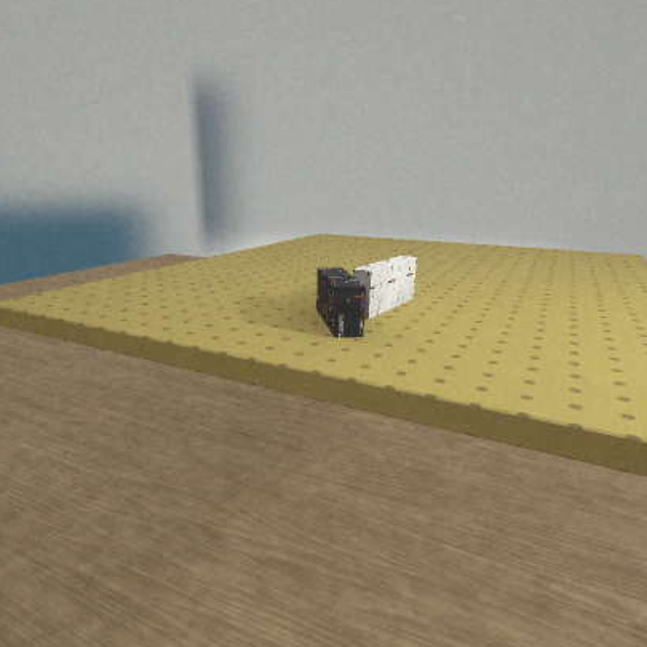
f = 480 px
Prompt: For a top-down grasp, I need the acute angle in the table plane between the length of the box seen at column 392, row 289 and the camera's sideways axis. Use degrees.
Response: 57°

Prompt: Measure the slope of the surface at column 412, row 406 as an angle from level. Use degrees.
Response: 90°

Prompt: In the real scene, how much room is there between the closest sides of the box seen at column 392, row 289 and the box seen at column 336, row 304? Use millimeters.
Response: 7 mm

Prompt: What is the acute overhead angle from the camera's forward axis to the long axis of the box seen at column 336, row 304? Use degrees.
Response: 11°

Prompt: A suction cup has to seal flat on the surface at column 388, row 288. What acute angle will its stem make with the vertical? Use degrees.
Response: 90°

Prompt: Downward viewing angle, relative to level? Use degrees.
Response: 17°

